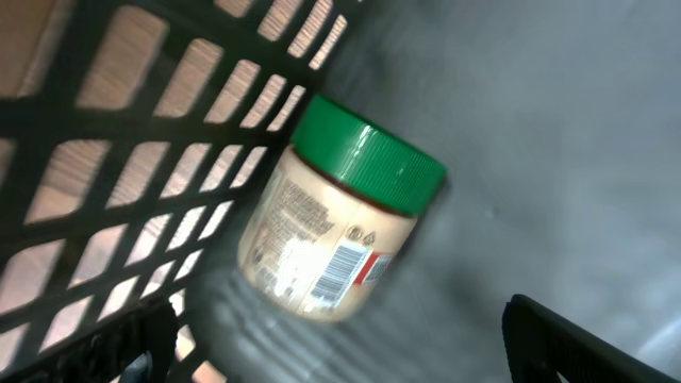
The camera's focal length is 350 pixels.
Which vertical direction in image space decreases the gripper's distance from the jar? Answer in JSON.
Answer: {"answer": "up"}
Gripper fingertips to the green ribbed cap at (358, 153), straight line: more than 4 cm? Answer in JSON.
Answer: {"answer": true}
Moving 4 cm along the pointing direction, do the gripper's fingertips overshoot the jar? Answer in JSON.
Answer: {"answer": false}
